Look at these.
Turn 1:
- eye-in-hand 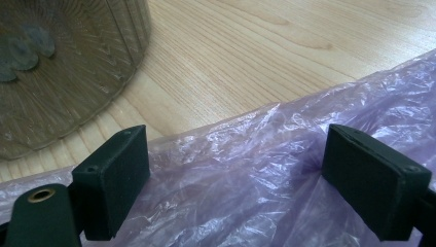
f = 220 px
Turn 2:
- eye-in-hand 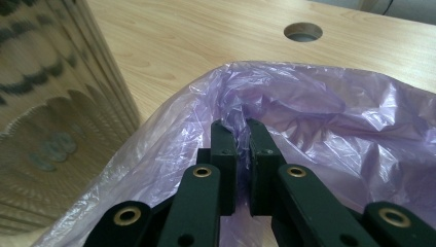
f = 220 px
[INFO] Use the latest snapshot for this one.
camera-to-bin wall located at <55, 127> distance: 14.3 cm
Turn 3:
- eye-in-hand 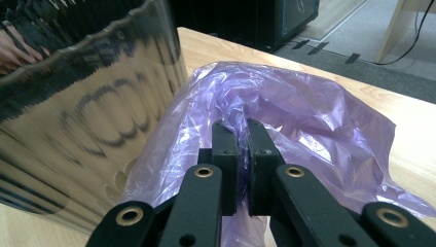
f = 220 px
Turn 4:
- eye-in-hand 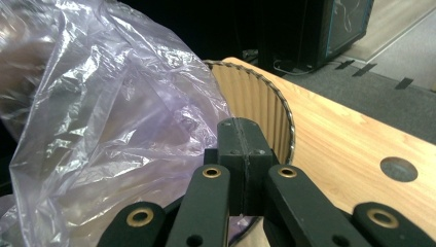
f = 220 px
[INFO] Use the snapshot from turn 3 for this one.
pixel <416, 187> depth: 26.9 cm
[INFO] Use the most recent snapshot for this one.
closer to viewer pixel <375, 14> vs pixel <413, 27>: pixel <413, 27>
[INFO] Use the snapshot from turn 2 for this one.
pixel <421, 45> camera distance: 25.2 cm
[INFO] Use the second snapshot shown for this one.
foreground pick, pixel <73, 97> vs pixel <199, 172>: pixel <199, 172>
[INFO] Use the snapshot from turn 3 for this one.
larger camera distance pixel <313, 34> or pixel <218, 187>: pixel <313, 34>
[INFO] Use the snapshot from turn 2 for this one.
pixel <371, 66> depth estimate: 24.2 cm
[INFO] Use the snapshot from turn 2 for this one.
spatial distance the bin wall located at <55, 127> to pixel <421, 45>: 36.5 cm
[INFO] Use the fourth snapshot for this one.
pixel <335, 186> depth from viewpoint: 36.6 cm
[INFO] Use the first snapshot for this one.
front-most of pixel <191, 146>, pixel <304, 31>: pixel <191, 146>
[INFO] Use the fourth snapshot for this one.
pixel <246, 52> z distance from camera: 183.5 cm
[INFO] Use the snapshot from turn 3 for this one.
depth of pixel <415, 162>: 29.0 cm
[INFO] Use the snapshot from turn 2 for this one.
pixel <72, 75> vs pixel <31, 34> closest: pixel <31, 34>
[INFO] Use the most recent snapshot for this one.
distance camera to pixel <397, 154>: 38.6 cm
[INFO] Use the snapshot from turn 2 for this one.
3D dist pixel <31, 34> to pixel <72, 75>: 3.1 cm
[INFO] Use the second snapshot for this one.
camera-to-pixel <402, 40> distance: 26.2 cm
